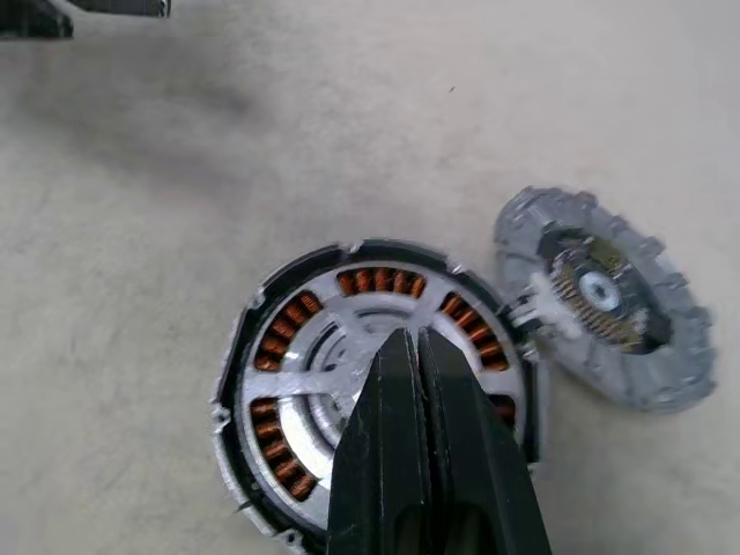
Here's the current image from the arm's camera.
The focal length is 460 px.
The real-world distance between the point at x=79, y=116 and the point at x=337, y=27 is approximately 13.1 cm.
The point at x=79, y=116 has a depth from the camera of 18.2 cm.
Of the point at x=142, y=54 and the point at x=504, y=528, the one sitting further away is the point at x=142, y=54.
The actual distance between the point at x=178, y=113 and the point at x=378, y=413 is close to 16.9 cm.
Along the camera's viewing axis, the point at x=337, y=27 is 23.4 cm out.
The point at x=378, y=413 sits 7.2 cm from the camera.
